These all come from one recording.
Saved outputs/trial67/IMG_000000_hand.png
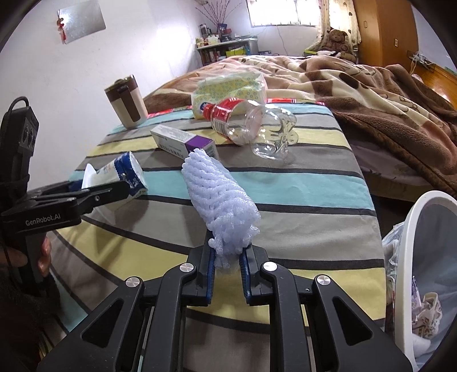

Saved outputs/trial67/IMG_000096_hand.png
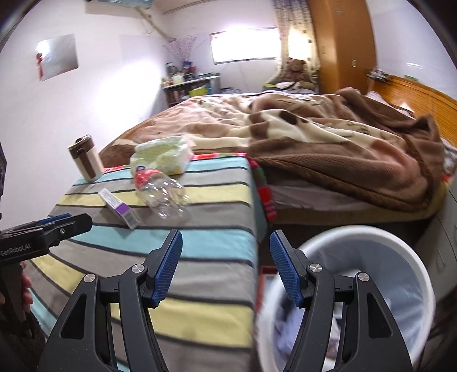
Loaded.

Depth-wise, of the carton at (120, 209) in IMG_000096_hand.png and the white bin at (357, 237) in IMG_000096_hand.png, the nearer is the white bin.
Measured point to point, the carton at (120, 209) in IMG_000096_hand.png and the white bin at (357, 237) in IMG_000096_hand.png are 14 in apart.
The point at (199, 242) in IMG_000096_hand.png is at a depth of 9 in.
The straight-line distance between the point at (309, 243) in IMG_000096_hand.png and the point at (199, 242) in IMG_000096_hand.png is 6 in.
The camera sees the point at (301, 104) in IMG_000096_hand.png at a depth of 28 in.
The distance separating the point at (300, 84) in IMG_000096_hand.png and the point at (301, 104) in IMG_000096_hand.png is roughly 63 in.
